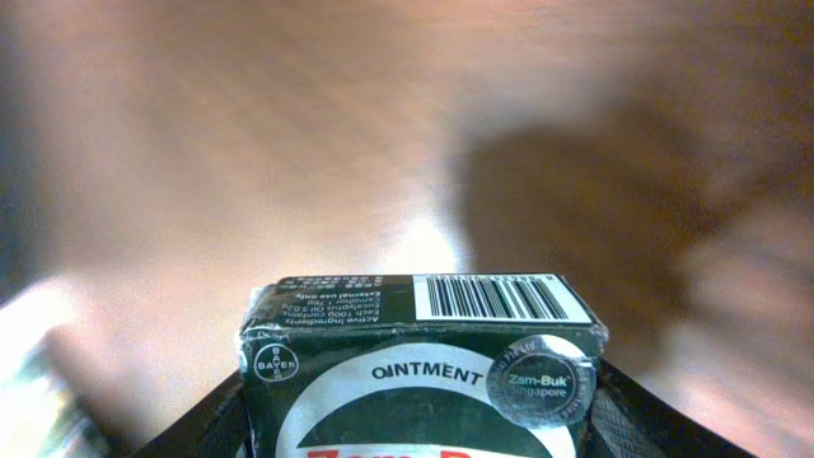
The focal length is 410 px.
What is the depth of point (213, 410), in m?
0.07
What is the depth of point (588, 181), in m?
0.10
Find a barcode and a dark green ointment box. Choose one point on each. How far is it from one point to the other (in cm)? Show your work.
Barcode: at (473, 298), depth ≈ 7.3 cm
Dark green ointment box: at (411, 367), depth ≈ 6.8 cm
Gap across the image ≈ 1.5 cm
Depth gap = 7.3 - 6.8 = 0.5 cm
Distance = √(gap across the image² + depth gap²) = √(1.5² + 0.5²) = 1.6 cm
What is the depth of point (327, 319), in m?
0.07
